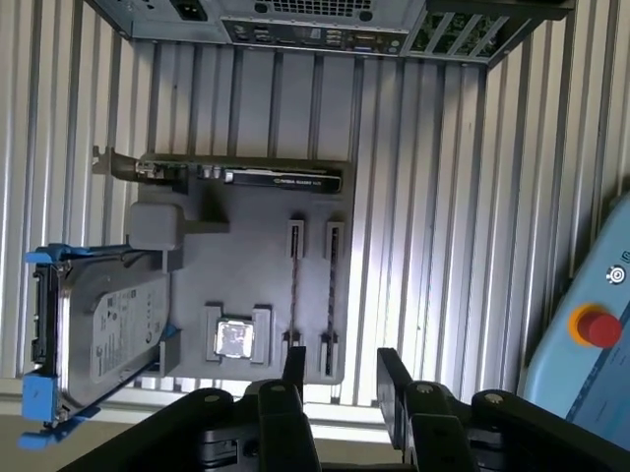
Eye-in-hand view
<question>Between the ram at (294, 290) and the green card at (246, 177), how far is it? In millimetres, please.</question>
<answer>125 millimetres</answer>
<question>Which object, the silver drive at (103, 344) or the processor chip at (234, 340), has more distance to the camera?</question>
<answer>the processor chip</answer>
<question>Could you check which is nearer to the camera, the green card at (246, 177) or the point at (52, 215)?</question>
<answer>the green card at (246, 177)</answer>
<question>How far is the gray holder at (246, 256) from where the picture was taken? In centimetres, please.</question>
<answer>37.1 centimetres</answer>
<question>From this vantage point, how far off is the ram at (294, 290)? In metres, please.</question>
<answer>0.370 metres</answer>
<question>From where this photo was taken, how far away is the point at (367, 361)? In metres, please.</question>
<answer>0.381 metres</answer>
